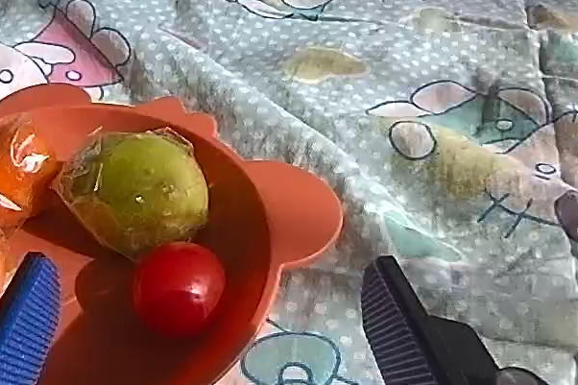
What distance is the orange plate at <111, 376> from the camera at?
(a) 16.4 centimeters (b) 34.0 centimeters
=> (a) 16.4 centimeters
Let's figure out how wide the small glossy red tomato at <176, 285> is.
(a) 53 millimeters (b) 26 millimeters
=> (b) 26 millimeters
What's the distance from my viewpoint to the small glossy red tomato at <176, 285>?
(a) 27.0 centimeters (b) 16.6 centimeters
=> (b) 16.6 centimeters
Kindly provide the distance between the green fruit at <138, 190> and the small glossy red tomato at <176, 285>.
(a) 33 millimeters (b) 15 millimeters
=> (a) 33 millimeters
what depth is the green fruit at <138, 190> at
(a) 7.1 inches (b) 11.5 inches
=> (a) 7.1 inches
